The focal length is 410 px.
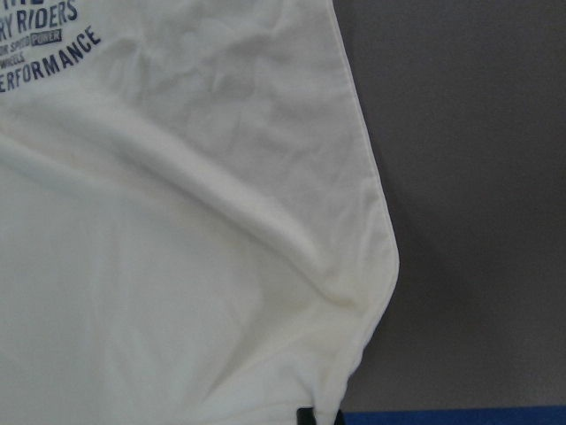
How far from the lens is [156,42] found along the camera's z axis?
0.696ft

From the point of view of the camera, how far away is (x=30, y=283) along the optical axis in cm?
24.0

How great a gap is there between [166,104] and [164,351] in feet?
0.435

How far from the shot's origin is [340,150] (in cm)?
19.6

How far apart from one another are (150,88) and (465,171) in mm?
162

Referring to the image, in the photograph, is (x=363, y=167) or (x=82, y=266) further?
(x=82, y=266)

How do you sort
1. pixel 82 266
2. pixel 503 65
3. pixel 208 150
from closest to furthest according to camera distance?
1. pixel 503 65
2. pixel 208 150
3. pixel 82 266

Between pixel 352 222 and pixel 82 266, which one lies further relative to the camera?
pixel 82 266

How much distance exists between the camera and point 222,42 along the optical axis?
205mm

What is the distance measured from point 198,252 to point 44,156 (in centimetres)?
10.4

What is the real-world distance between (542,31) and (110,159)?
0.216 meters

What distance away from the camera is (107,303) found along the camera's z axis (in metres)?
0.229

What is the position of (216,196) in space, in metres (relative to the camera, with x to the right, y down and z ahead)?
(-0.035, -0.008, 0.208)

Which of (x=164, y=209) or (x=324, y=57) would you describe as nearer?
(x=324, y=57)

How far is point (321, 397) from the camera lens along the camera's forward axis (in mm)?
166

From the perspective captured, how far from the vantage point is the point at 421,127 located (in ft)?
0.621

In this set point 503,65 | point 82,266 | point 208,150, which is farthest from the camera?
point 82,266

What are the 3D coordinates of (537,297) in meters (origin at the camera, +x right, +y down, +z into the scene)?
(0.114, 0.039, 0.183)

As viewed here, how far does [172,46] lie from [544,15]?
17.3 centimetres

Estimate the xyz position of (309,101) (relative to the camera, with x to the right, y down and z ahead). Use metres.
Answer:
(0.012, -0.053, 0.197)

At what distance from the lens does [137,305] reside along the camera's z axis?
0.738ft

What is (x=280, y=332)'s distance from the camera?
207mm

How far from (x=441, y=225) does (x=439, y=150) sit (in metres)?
0.035
